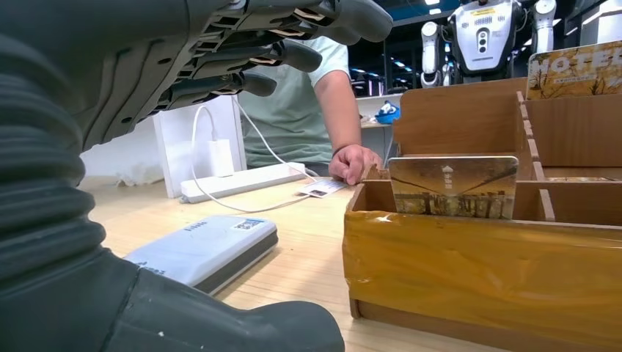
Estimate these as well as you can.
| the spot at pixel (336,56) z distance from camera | 78.4 cm. |
